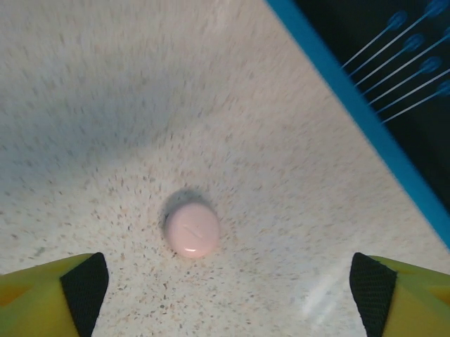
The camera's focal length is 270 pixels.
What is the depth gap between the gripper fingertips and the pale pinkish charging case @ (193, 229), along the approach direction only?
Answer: Roughly 0.115 m.
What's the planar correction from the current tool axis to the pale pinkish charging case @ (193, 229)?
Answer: Left 0.031 m and down 0.079 m.
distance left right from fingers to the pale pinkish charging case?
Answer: Left 0.031 m.
